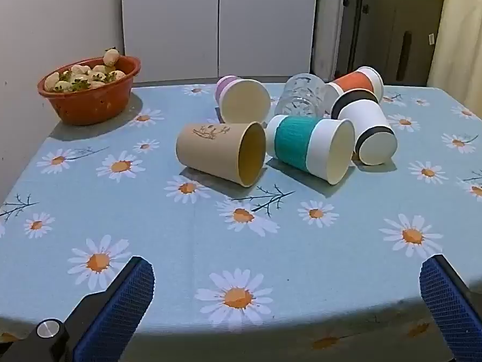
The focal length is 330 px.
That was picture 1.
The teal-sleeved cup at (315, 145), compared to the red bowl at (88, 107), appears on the right side in the image.
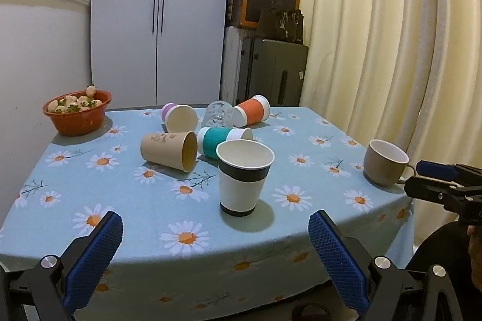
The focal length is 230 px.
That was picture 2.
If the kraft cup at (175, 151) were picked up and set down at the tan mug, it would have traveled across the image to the right.
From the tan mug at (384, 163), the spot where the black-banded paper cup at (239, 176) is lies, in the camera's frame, 11.6 in to the left, 0.2 in down and 3.4 in back.
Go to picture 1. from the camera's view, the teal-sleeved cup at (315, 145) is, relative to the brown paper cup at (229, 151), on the right.
